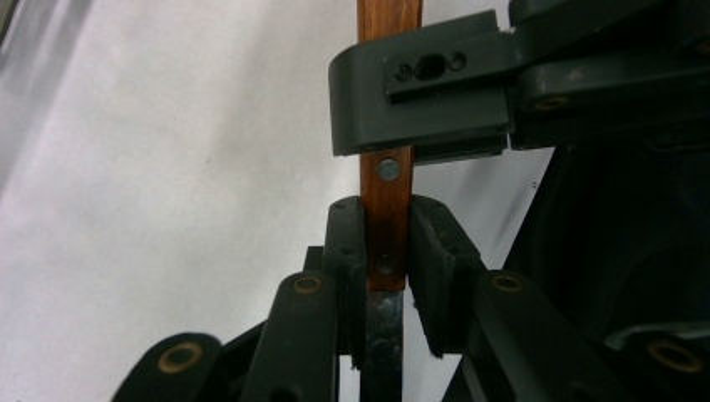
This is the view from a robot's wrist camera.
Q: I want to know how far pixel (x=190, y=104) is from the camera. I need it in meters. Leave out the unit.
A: 0.155
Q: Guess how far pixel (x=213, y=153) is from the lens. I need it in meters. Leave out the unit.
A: 0.157
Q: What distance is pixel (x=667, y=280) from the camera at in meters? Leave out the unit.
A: 0.176
